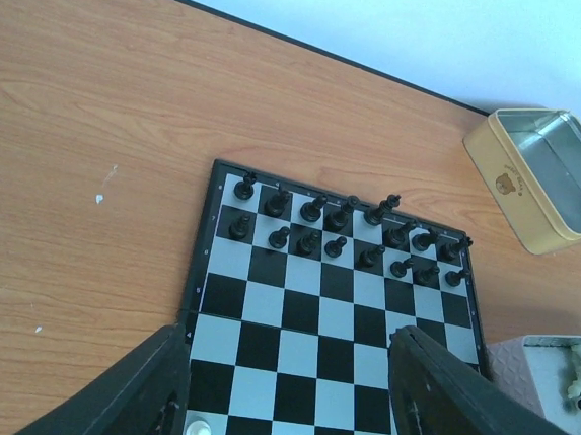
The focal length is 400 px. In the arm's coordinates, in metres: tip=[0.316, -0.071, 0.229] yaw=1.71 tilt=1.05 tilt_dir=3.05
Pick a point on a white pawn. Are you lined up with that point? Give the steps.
White pawn: at (199, 431)
Spot straight below the gripper: (174, 420)
Error right in the image ≈ 0.014 m
Error up in the image ≈ -0.007 m
Image right, in the arm's axes = (cos(yaw), sin(yaw)) = (cos(1.71), sin(1.71)) = (-0.139, 0.990)
Image up, in the arm's axes = (-sin(yaw), cos(yaw)) = (-0.990, -0.139)
Move = error right * image right + error up * image up = 0.014 * (-0.139, 0.990) + (-0.007) * (-0.990, -0.139) = (0.005, 0.015) m
Goal = tip + move = (0.316, -0.071) + (0.005, 0.015) = (0.321, -0.056) m
Distance to move = sqrt(0.005^2 + 0.015^2) = 0.016 m
Lined up (within 0.02 m)? 0.016 < 0.02, so yes
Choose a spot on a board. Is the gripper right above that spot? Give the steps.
Board: at (289, 330)
Spot straight below the gripper: (174, 420)
Error right in the image ≈ 0.077 m
Error up in the image ≈ 0.064 m
Image right, in the arm's axes = (cos(yaw), sin(yaw)) = (cos(1.71), sin(1.71)) = (-0.139, 0.990)
Image up, in the arm's axes = (-sin(yaw), cos(yaw)) = (-0.990, -0.139)
Move = error right * image right + error up * image up = 0.077 * (-0.139, 0.990) + 0.064 * (-0.990, -0.139) = (-0.074, 0.067) m
Goal = tip + move = (0.316, -0.071) + (-0.074, 0.067) = (0.242, -0.004) m
Distance to move = sqrt((-0.074)^2 + 0.067^2) = 0.100 m
Lined up (within 0.02 m)? 0.100 >= 0.02, so no
